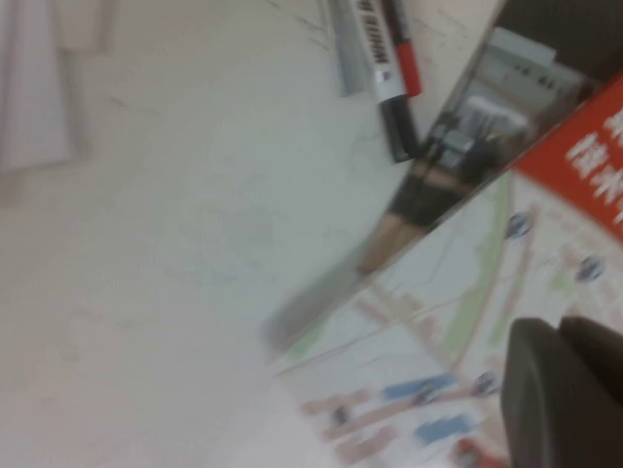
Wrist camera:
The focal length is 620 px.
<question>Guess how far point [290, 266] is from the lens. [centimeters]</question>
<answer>33.0 centimeters</answer>
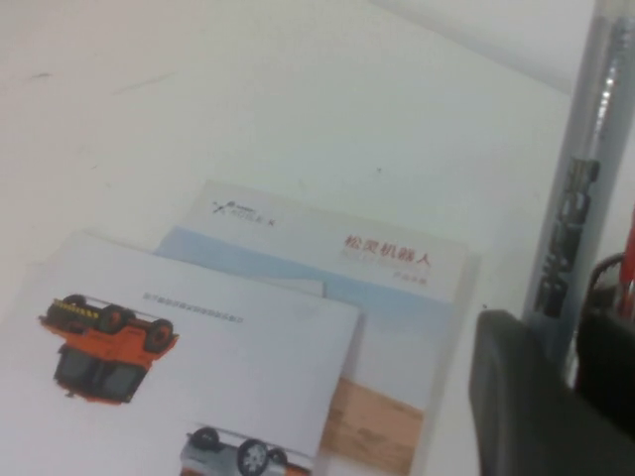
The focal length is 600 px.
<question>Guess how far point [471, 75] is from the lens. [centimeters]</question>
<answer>63.8 centimeters</answer>
